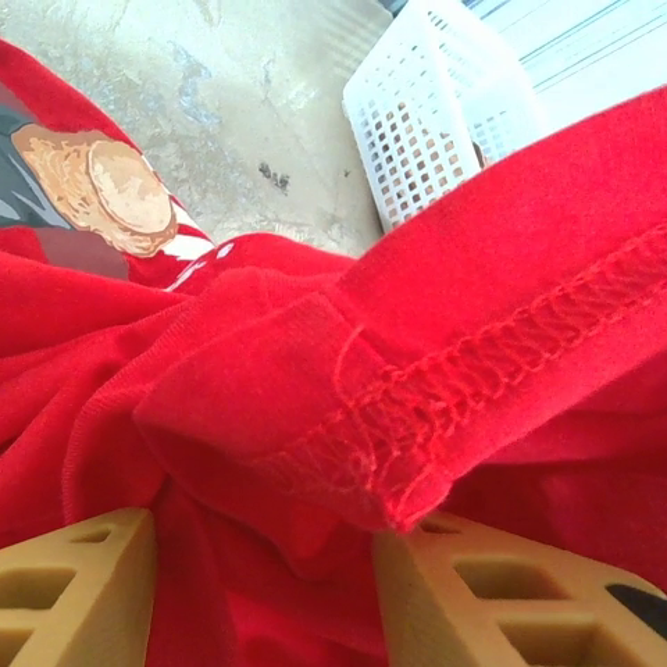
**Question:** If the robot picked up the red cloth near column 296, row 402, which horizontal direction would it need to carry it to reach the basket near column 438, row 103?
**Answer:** Right.

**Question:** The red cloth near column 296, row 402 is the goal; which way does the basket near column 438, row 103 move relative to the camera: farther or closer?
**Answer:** Closer.

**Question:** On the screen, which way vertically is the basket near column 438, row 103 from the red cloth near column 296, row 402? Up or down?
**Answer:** Up.

